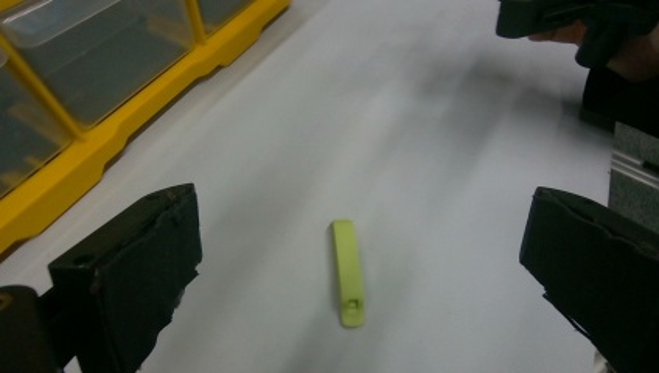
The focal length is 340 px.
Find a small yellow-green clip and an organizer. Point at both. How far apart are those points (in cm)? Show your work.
Small yellow-green clip: pixel (350, 285), depth ≈ 19.4 cm
Organizer: pixel (103, 58), depth ≈ 20.8 cm
Gap in the image plane ≈ 20.5 cm
Depth gap = 20.8 - 19.4 = 1.4 cm
Total distance = √(gap in the image plane² + depth gap²) = √(20.5² + 1.4²) = 20.5 cm
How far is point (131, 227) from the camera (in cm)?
6.6
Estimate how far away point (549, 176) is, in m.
0.263
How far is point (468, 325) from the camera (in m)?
0.197
